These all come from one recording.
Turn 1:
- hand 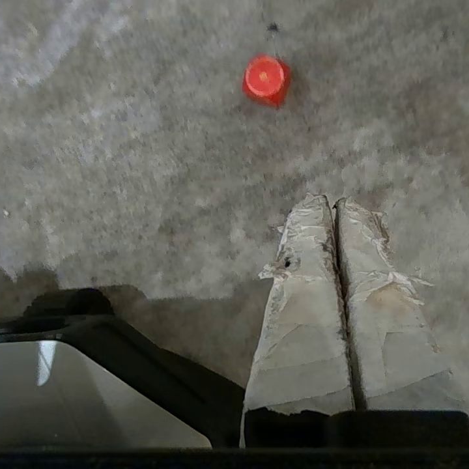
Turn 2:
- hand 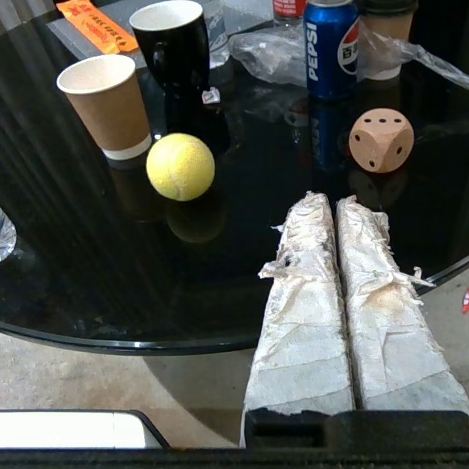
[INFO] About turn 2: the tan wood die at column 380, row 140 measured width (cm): 6.8
